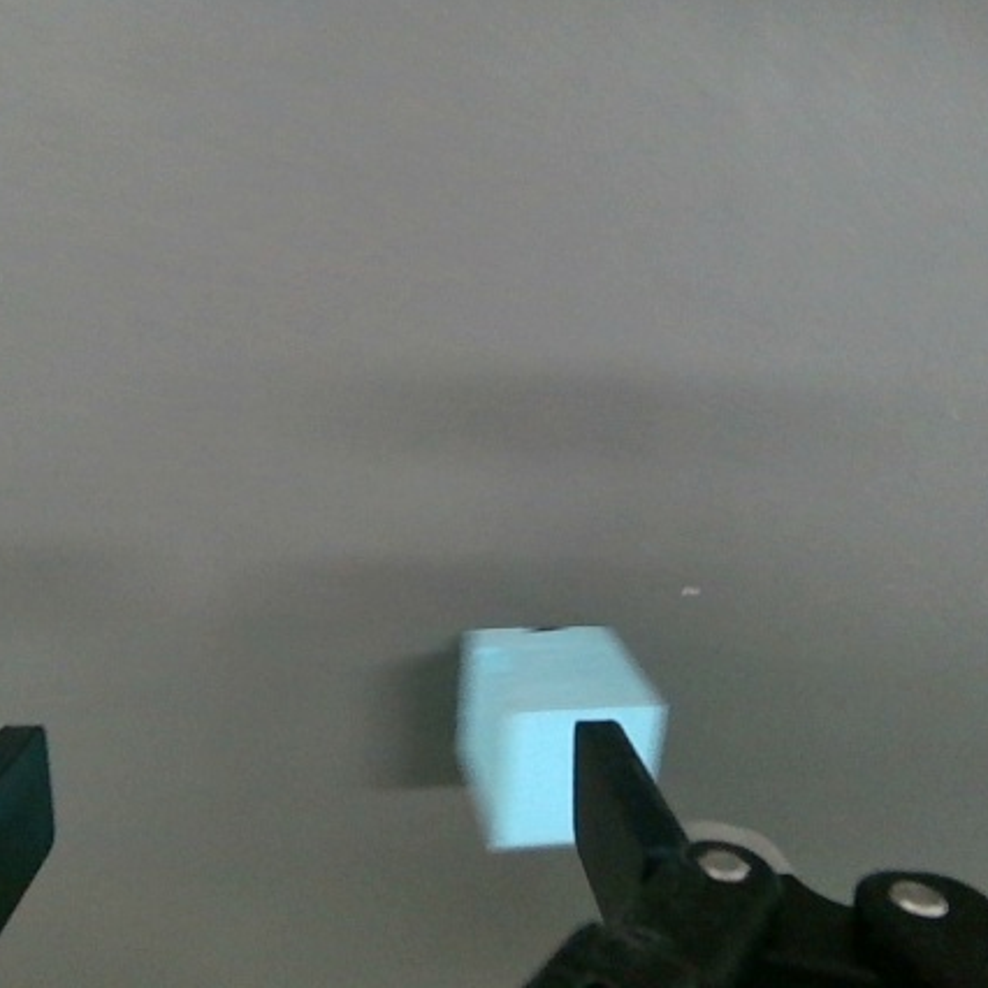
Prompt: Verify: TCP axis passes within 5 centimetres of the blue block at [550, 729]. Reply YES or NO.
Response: NO

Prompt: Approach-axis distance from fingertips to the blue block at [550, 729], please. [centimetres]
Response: 14.2

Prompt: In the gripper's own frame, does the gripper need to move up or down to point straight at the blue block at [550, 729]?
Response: down

